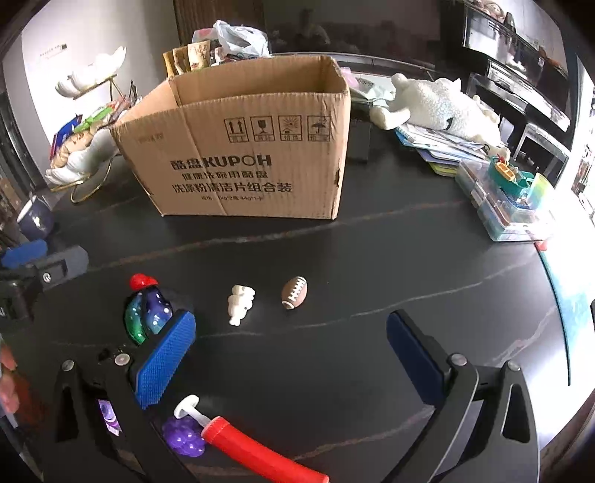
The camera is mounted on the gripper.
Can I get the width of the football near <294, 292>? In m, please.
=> 0.021 meters
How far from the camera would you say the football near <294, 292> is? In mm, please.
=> 189 millimeters
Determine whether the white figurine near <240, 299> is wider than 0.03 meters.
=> no
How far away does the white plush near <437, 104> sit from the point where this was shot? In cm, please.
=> 30.5 centimeters
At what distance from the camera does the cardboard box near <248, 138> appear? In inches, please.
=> 6.7 inches
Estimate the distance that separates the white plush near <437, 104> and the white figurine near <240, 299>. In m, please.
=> 0.453 meters
